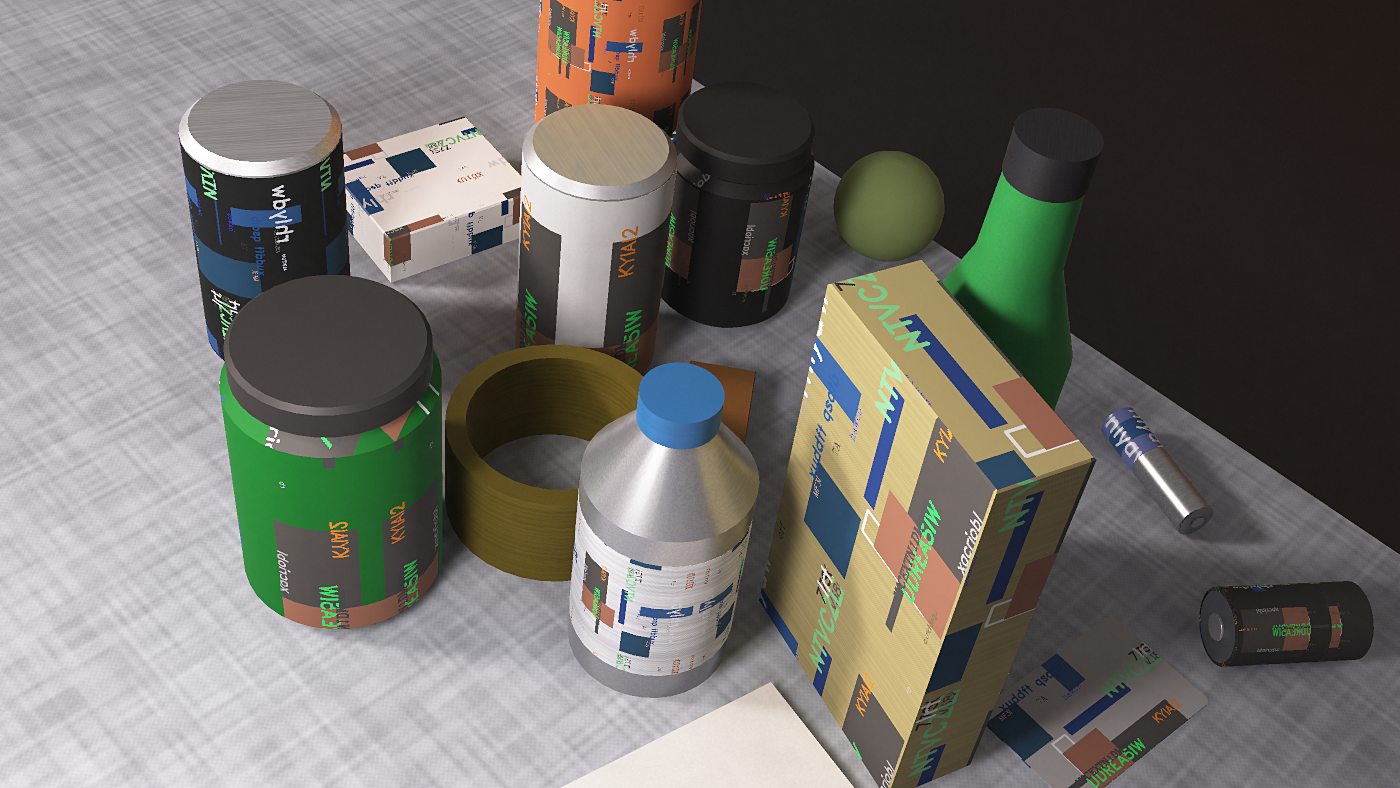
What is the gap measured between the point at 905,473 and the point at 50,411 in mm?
392

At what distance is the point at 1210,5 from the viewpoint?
7.642ft

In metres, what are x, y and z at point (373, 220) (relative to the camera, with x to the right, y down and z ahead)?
(-0.158, -0.084, 0.780)

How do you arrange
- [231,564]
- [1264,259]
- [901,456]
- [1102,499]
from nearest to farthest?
1. [901,456]
2. [231,564]
3. [1102,499]
4. [1264,259]

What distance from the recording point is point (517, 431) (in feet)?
2.37

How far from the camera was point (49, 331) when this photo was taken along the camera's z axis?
0.74m

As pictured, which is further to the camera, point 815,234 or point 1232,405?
point 1232,405

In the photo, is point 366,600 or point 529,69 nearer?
point 366,600

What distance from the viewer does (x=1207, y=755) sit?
0.65 m

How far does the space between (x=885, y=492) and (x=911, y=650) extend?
0.06 metres

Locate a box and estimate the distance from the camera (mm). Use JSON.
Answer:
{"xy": [915, 521], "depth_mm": 539}

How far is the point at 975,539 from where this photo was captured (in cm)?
50.8

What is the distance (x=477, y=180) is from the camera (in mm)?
810

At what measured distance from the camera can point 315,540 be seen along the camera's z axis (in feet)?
1.96

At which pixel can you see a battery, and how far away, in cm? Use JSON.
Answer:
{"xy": [1285, 623], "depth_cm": 65.9}

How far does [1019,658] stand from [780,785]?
12.4 cm

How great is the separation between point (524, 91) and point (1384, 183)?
4.922 feet

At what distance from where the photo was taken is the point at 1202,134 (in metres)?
2.09

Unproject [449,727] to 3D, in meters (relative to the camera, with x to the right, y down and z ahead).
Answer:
(-0.096, 0.127, 0.616)
